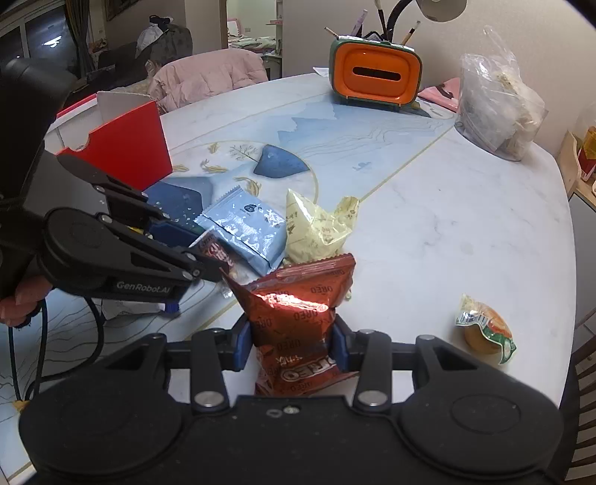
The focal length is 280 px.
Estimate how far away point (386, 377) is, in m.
0.07
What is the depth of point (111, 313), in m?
0.19
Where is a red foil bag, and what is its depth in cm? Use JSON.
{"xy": [288, 305], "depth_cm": 12.4}
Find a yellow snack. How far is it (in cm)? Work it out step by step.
Location: (317, 234)
Edges: (286, 225), (350, 233)
Size in pixels = √((350 - 286)² + (233 - 225)²) = 64 px
Real size ≈ 5.0 cm
Depth = focal length × real size / size in pixels = 280 × 5.0 / 64 = 21.9 cm
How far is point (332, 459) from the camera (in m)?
0.04
